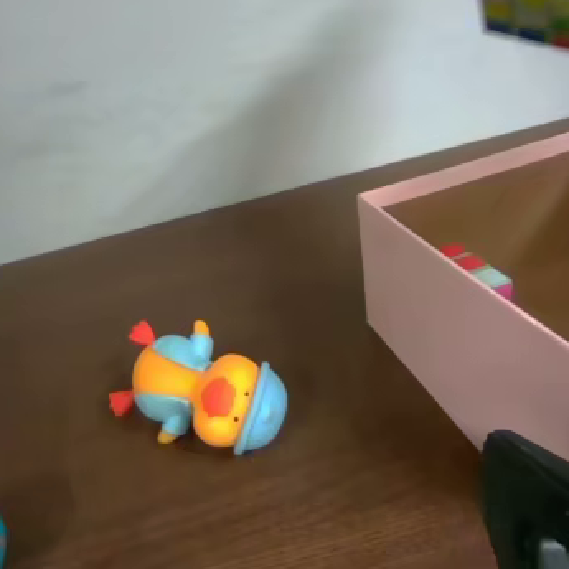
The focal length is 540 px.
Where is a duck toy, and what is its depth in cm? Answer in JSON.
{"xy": [218, 396], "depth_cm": 29.1}
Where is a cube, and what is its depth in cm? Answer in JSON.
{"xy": [551, 9], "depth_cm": 25.7}
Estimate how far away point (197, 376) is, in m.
0.310
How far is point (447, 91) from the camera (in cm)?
61.7
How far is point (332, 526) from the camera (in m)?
0.261
